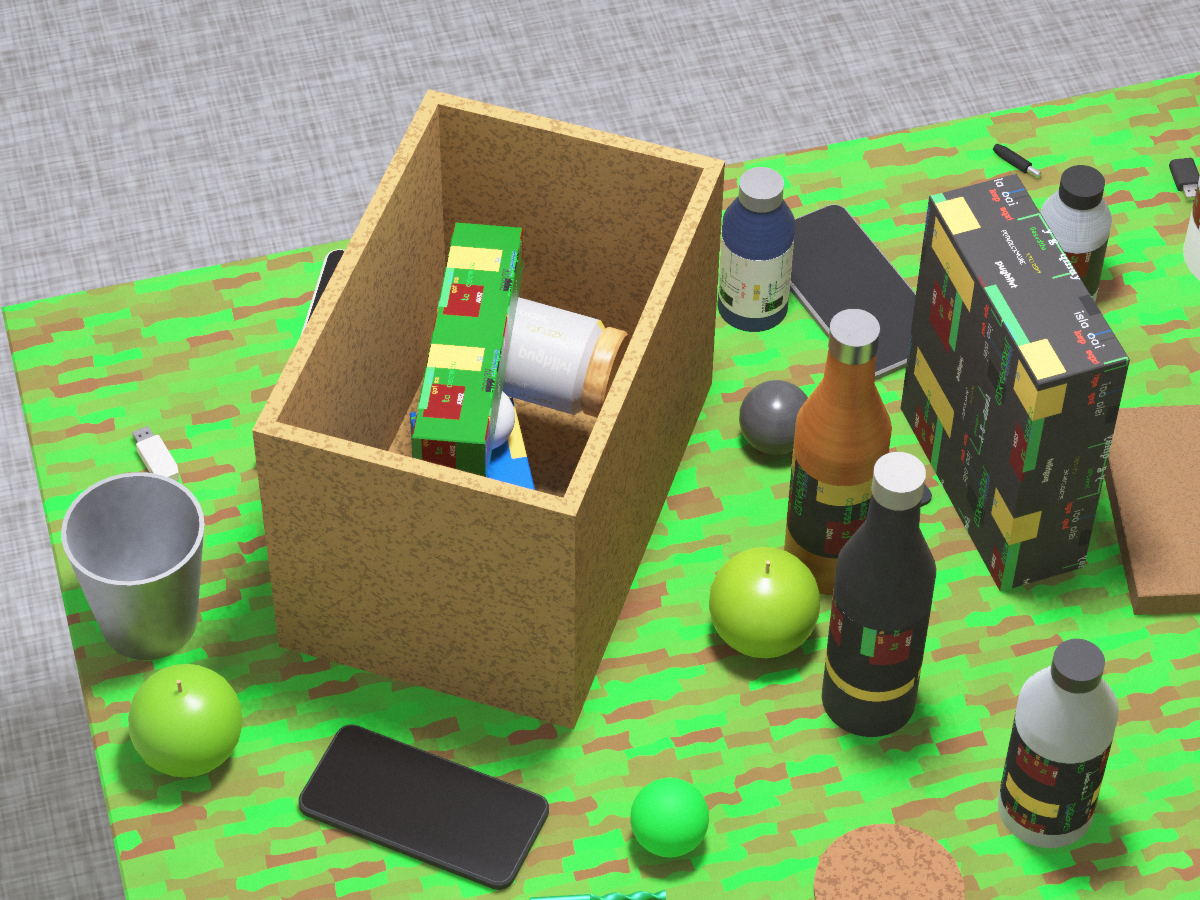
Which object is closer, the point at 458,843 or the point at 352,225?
the point at 458,843

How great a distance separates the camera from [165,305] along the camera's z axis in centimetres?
215.9

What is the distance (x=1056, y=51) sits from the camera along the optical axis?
327.9 centimetres

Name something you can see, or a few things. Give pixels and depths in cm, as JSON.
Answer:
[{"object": "phone", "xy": [851, 280], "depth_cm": 216.9}, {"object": "box", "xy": [1011, 381], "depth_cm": 188.8}]

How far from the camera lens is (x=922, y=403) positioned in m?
2.06

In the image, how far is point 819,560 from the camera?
198.0 centimetres

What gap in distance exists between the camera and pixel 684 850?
1858 mm

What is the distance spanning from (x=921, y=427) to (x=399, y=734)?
41.8 centimetres

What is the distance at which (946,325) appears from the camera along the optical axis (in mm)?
1973

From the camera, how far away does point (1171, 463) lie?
205.1cm

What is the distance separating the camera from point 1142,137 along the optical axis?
7.454ft

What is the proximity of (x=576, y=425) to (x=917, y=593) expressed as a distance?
0.35m

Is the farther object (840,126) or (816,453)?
(840,126)

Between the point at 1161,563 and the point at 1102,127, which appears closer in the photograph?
the point at 1161,563

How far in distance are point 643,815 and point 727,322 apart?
0.44 metres

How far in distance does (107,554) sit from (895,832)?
1.742 ft

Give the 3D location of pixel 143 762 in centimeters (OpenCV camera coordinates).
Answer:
(-28.5, 19.5, 192.0)

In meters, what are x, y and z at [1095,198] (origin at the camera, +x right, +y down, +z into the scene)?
(0.335, -0.170, 2.081)
